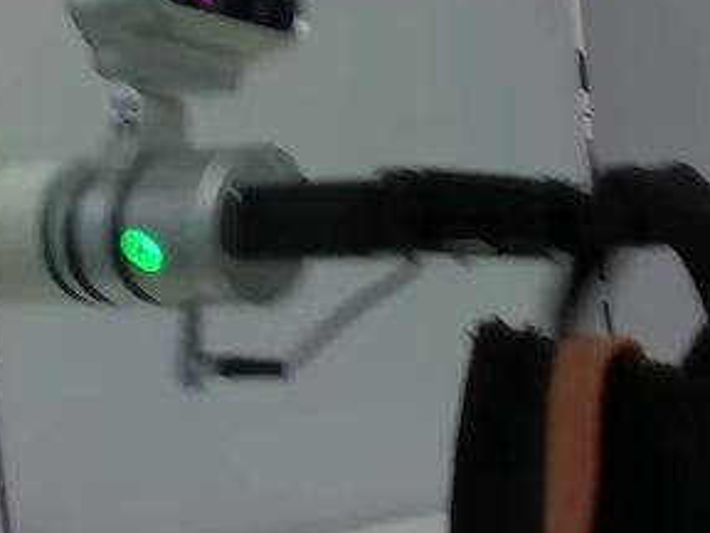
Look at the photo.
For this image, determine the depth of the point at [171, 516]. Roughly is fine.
around 96 centimetres

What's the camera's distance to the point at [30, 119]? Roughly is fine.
around 92 centimetres

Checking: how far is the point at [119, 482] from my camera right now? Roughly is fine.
around 95 centimetres

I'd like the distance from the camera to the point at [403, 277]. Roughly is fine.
around 101 centimetres

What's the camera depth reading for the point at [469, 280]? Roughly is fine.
around 102 centimetres

